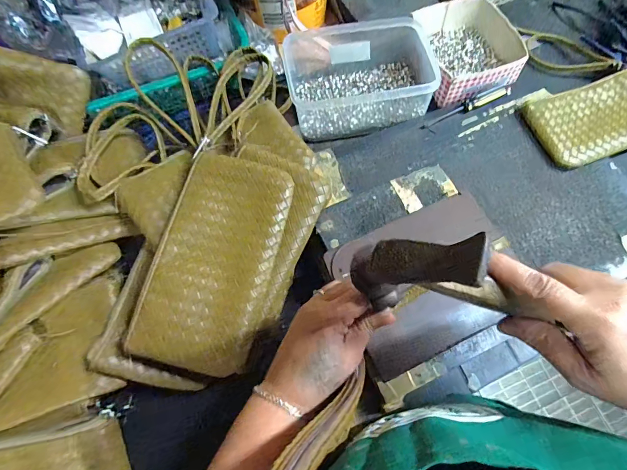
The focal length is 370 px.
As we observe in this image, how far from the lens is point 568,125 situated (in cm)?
45.6

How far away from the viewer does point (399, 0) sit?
0.584m

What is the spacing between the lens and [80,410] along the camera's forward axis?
35.2cm

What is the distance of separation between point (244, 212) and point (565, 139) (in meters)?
0.415

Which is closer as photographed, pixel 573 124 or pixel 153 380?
pixel 153 380

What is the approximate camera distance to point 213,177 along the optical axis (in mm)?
394

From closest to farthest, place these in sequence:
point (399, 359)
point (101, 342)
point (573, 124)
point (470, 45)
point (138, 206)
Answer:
point (399, 359) < point (101, 342) < point (138, 206) < point (573, 124) < point (470, 45)

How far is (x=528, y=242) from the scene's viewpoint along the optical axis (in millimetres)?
413

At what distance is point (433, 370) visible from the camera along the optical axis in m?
0.365

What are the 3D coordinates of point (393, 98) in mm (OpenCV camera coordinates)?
(118, -198, 522)

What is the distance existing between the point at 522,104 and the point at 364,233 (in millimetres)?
309

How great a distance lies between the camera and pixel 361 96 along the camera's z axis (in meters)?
0.535

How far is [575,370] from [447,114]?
397mm

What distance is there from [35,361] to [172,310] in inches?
5.21

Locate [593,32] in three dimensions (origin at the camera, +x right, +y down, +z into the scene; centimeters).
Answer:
(44.9, -32.5, 54.2)

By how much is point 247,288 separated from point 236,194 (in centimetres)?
9.9

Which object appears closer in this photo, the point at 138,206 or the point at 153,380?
the point at 153,380

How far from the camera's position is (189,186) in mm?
390

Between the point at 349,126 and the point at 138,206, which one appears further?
the point at 349,126

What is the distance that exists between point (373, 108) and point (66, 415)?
19.30 inches

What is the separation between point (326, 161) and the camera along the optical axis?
1.562ft

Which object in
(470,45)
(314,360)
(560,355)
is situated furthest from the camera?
(470,45)

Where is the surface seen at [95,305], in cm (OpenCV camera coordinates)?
(-21.7, 7.2, 39.4)
